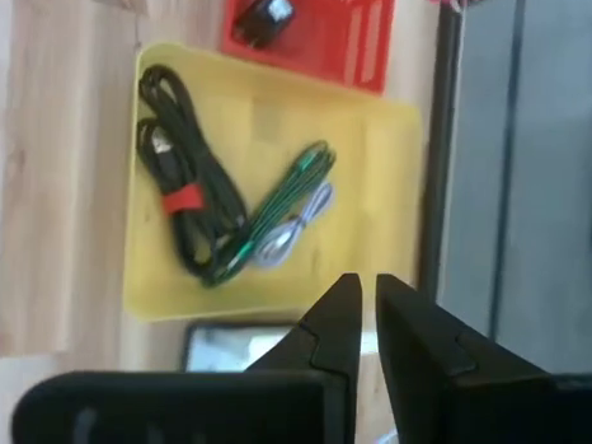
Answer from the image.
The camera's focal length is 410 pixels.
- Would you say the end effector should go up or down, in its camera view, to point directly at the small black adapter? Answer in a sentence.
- That's a move up.
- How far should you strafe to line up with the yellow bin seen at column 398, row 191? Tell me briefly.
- Estimate: 58 millimeters to the right.
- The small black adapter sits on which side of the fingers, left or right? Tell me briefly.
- Confirmed: left.
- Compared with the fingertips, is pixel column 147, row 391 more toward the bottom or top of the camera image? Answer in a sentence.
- Pixel column 147, row 391 is nearer the bottom of the camera image than the fingertips.
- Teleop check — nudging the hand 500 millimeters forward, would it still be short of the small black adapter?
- No
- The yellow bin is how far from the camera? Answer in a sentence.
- The depth is 420 millimeters.
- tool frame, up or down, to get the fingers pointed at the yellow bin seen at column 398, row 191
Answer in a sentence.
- Move down.
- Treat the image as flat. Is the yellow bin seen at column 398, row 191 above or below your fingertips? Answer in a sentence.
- The yellow bin seen at column 398, row 191 appears above the fingertips in the image.
